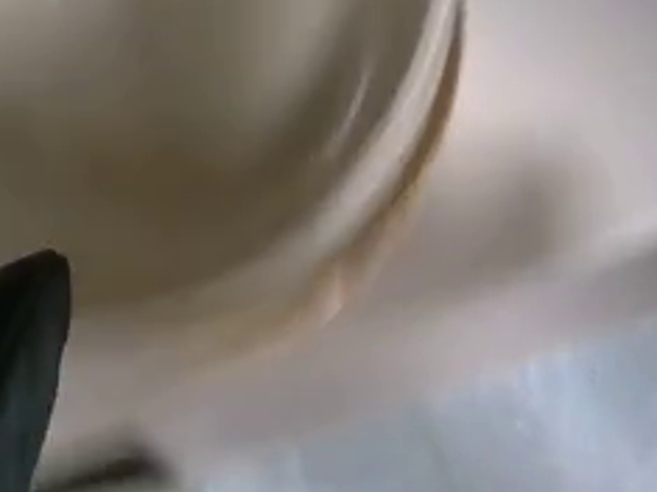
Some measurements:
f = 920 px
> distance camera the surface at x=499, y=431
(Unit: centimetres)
63.2
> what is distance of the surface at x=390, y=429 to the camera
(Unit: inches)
25.8
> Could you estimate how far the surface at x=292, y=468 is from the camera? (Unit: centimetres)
67.5
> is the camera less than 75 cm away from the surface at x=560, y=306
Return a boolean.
true
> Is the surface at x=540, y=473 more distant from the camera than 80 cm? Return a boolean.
false
